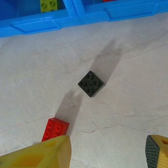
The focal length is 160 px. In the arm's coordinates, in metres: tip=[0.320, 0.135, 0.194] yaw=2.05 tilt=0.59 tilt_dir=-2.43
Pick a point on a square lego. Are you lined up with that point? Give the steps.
Square lego: at (91, 83)
Spot straight below the gripper: (125, 116)
Gap right in the image: about -0.052 m
Gap up in the image: about 0.054 m
Image right, in the arm's axes = (cos(yaw), sin(yaw)) = (cos(2.05), sin(2.05)) = (-0.461, 0.887)
Image up, in the arm's axes = (-sin(yaw), cos(yaw)) = (-0.887, -0.461)
Move = gap right * image right + gap up * image up = -0.052 * (-0.461, 0.887) + 0.054 * (-0.887, -0.461) = (-0.024, -0.071) m
Target = tip + move = (0.320, 0.135) + (-0.024, -0.071) = (0.296, 0.064) m
Distance to move = sqrt((-0.024)^2 + (-0.071)^2) = 0.075 m
Lined up (within 0.02 m)? 0.075 >= 0.02, so no
